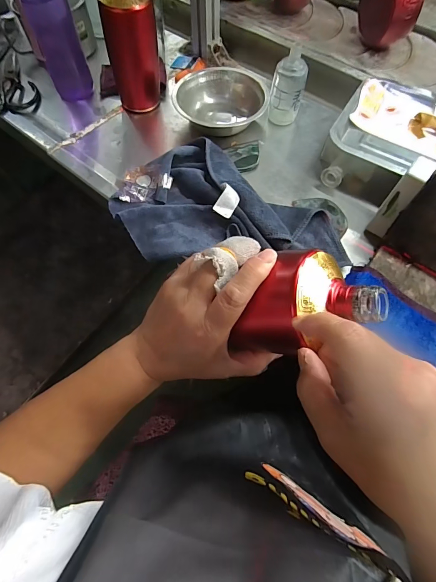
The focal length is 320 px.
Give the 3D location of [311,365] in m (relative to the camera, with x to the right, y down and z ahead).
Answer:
(0.060, 0.047, 0.216)

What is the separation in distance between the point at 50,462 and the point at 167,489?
0.394 ft

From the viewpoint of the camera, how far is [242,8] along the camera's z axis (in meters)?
0.68

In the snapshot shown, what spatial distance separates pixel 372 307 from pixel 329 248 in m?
0.26

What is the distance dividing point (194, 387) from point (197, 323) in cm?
34.4

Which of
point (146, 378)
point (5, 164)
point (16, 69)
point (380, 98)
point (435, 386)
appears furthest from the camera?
point (5, 164)

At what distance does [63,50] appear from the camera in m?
0.52

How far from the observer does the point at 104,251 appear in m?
1.13

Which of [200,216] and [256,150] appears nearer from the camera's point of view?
[200,216]

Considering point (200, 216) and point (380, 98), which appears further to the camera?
point (380, 98)

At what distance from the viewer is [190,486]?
0.24m

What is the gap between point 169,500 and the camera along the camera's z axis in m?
0.22

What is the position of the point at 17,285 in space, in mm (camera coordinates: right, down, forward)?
(-656, -23, 1042)

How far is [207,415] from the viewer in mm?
553

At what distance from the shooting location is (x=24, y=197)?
1149 mm

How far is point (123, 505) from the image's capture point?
0.21 meters

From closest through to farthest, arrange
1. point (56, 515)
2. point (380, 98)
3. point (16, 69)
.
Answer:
1. point (56, 515)
2. point (380, 98)
3. point (16, 69)

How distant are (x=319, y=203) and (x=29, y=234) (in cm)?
103.2

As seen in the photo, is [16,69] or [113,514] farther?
[16,69]

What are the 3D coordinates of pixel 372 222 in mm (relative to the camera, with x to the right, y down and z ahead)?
(219, -99, 459)

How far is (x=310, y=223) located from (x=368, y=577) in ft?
1.24

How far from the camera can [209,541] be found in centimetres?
19.7

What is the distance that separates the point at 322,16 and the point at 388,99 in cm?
33.2
